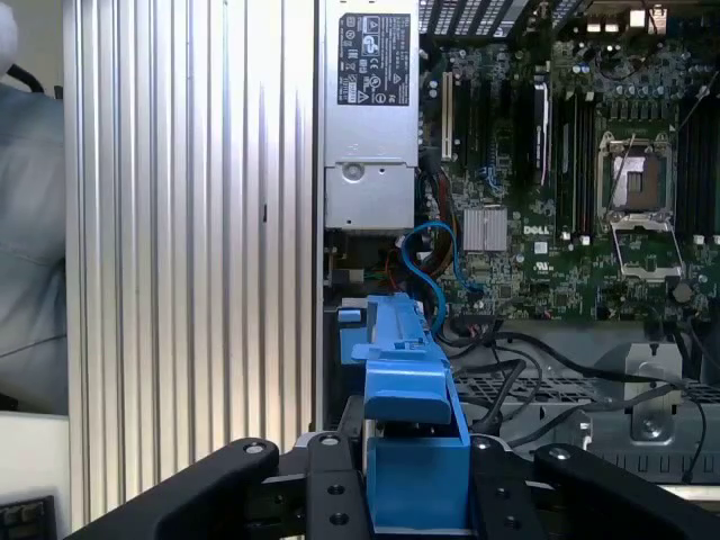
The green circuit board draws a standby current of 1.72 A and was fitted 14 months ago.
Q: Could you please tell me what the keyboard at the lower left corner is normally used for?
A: Typing
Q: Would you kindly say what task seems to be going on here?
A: A gripper seems to be handling a blue plastic part while a computer is being taken apart or put together.
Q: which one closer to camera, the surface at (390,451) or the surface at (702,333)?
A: Closer: the surface at (390,451)
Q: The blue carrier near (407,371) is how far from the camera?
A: Its depth is about 10.8 centimetres.
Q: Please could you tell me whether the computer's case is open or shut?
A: Open
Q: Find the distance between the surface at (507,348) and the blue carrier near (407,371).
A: Approximately 39.4 centimetres.
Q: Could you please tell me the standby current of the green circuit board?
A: The green circuit board draws a standby current of 1.72 A.
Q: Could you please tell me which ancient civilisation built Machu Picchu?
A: Machu Picchu was built by the Inca civilisation, in the fifteenth century.
